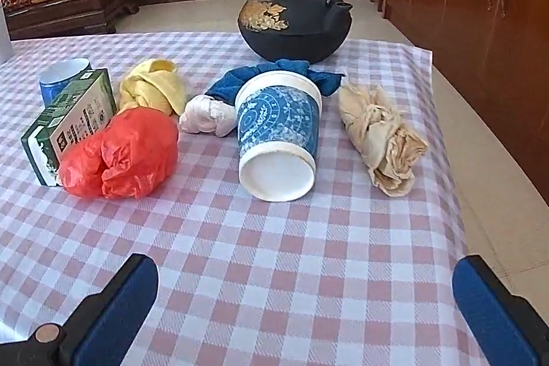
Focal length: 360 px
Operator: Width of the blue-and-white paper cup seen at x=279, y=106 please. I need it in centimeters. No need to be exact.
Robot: 6 centimeters
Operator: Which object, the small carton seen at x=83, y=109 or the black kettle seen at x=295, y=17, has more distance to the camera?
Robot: the black kettle
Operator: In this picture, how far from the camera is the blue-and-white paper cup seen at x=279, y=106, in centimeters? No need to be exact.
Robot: 25 centimeters
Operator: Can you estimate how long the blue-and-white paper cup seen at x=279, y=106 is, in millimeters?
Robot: 102 millimeters
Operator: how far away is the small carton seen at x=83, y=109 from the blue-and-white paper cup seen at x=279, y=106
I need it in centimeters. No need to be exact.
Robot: 19 centimeters
